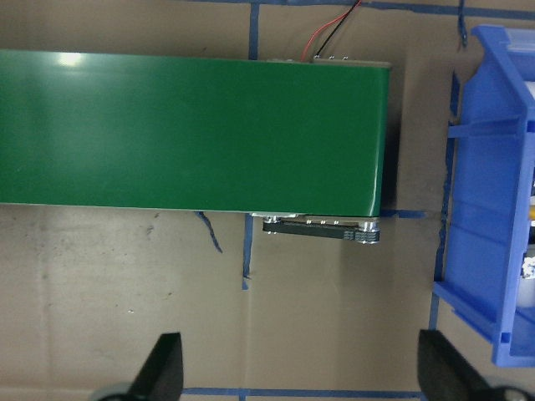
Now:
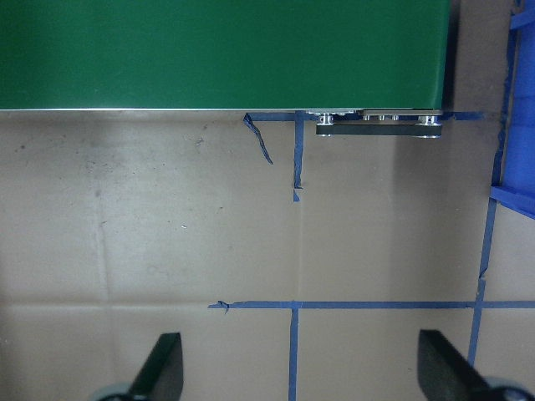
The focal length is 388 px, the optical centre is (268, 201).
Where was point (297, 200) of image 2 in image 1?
[245, 288]
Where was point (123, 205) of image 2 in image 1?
[70, 288]
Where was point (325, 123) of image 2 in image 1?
[271, 221]
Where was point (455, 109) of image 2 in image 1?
[397, 207]
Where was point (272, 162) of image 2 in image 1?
[221, 251]
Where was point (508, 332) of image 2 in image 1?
out of view
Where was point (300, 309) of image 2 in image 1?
[247, 396]
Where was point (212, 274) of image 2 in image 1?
hidden
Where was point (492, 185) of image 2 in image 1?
[435, 279]
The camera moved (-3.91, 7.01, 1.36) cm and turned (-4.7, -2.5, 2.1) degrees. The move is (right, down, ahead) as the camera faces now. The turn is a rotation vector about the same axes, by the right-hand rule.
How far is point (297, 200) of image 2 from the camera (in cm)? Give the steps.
Same point in image 1: (245, 288)
Lens distortion: small
With the camera's turn undone = (245, 288) rotated by (4.7, 2.5, -2.1) degrees = (265, 255)
Disparity in y = 255 - 200 = 55 px
Pixels from centre = 255 - 201 = 54 px
Depth = (focal length × move down - pixels from centre × move ahead) / disparity = (388 × 7.01 - 54 × 1.36) / 55 = (2719.88 - 73.44) / 55 = 2646.44 / 55 = 48.1 cm
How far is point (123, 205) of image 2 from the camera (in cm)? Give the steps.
Same point in image 1: (70, 288)
Lens distortion: small
With the camera's turn undone = (70, 288) rotated by (4.7, 2.5, -2.1) degrees = (96, 260)
Disparity in y = 260 - 205 = 55 px
Pixels from centre = 260 - 201 = 59 px
Depth = (focal length × move down - pixels from centre × move ahead) / disparity = (388 × 7.01 - 59 × 1.36) / 55 = (2719.88 - 80.24) / 55 = 2639.64 / 55 = 48.0 cm
